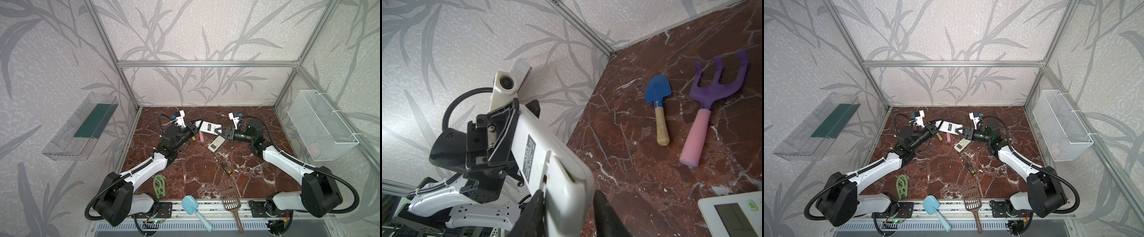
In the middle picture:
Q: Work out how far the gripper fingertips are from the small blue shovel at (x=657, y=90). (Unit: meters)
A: 0.385m
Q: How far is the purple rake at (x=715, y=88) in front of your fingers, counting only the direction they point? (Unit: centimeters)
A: 19.1cm
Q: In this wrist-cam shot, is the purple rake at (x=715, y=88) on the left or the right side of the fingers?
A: right
